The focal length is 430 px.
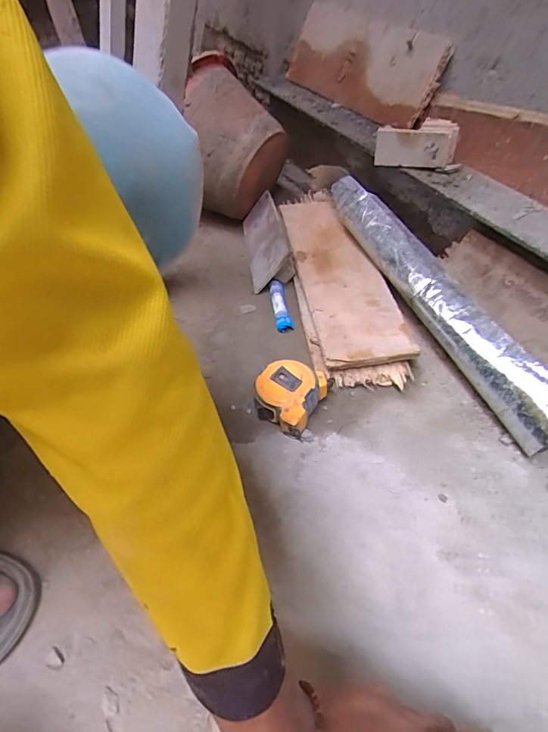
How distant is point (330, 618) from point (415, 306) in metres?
0.39

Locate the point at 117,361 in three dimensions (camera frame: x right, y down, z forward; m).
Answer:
(-0.057, -0.002, 0.156)

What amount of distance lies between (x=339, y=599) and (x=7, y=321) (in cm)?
36.3

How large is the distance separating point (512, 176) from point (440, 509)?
442mm

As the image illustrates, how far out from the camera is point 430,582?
0.39 meters

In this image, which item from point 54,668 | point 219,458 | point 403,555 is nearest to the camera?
point 219,458

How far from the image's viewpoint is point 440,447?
0.49 m

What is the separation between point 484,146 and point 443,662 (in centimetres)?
62.6

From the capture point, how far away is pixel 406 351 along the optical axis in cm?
53.3

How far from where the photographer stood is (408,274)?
1.901 ft

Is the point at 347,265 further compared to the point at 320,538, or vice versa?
the point at 347,265

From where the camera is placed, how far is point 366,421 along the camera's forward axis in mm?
509

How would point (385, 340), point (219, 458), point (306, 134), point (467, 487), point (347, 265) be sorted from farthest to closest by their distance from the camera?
point (306, 134)
point (347, 265)
point (385, 340)
point (467, 487)
point (219, 458)

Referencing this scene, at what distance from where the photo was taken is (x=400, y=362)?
1.784 ft

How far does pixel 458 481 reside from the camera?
0.46 m

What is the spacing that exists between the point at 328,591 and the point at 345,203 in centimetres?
53.2

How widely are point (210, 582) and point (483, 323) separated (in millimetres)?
454

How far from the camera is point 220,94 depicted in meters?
0.67

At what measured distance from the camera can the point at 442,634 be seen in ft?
1.20

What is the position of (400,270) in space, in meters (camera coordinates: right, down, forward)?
(0.173, -0.130, 0.586)

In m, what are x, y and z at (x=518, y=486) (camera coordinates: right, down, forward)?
(0.262, 0.129, 0.458)

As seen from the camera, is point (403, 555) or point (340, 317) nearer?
point (403, 555)

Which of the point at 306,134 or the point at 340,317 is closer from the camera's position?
the point at 340,317
